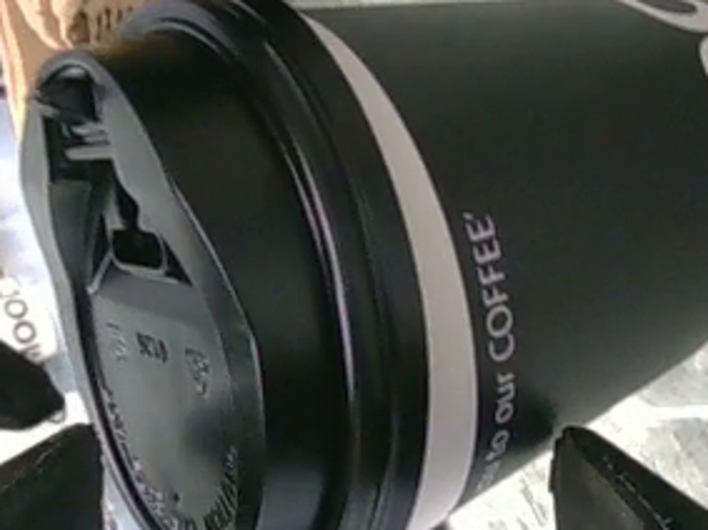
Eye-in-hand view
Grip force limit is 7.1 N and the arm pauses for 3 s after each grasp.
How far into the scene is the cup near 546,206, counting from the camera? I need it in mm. 126 mm
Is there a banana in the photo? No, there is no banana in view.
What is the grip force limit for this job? 7.1 N
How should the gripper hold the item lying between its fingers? Gently, without crushing its sides
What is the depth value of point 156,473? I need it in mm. 145 mm
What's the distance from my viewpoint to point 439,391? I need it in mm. 116 mm
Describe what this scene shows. A black coffee cup with a black plastic lid fills most of the view, tilted on its side with a pale band below the lid. Dark gripper fingers show at the lower edges. Behind it are a light, patterned surface and a tan item in the upper left corner.
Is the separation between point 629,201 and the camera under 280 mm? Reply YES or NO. YES
